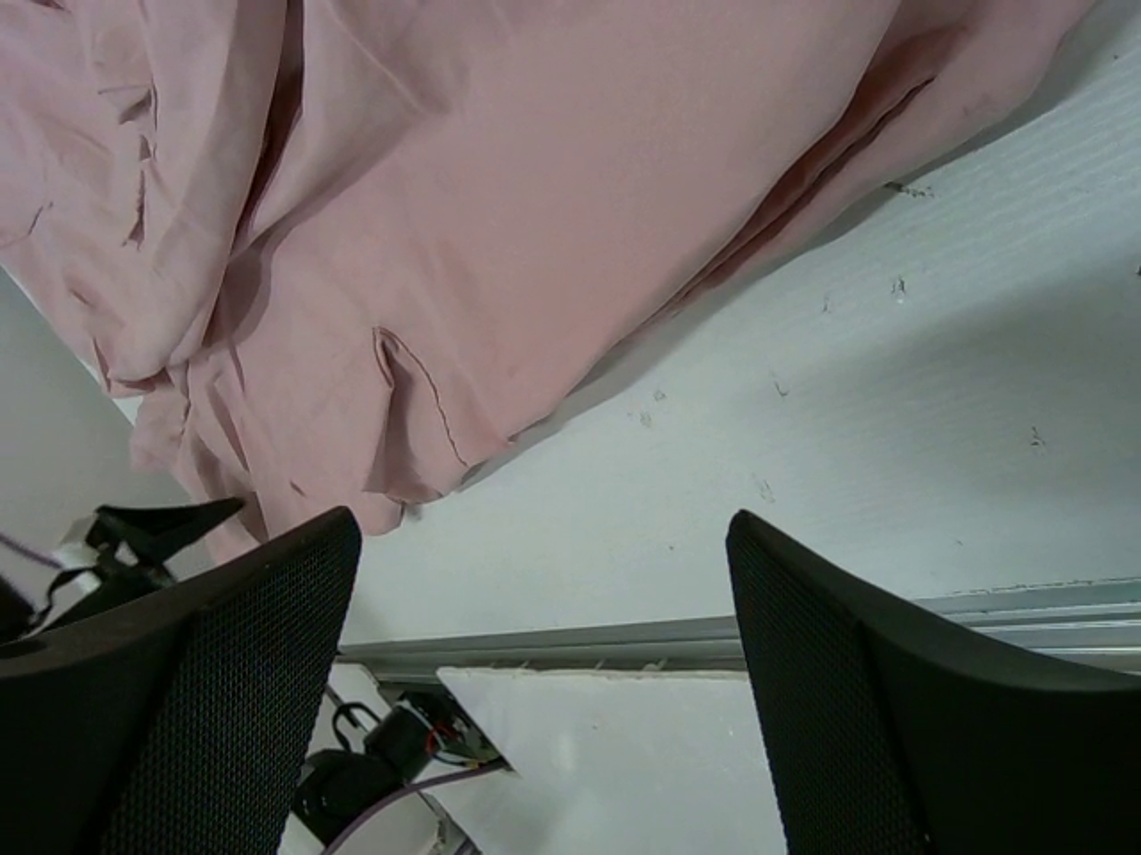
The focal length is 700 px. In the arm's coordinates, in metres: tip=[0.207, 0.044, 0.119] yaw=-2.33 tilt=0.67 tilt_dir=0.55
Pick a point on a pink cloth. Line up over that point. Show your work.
Pink cloth: at (353, 230)
Where the gripper would land: (773, 303)
Gap right in the image ≈ -0.190 m
Gap up in the image ≈ -0.025 m, ignoring height (the point only appears above the landing spot because of the viewpoint)
Image right, in the arm's axes = (cos(yaw), sin(yaw)) = (cos(-2.33), sin(-2.33)) = (-0.688, -0.725)
Image up, in the arm's axes = (-sin(yaw), cos(yaw)) = (0.725, -0.688)
Move = gap right × image right + gap up × image up = -0.190 × (-0.688, -0.725) + (-0.025) × (0.725, -0.688) = (0.113, 0.155) m
Goal = tip + move = (0.207, 0.044) + (0.113, 0.155) = (0.320, 0.199) m
Length of the move = √(0.113² + 0.155²) = 0.192 m
Lined up before the move (within 0.02 m)? 0.192 ≥ 0.02, so no
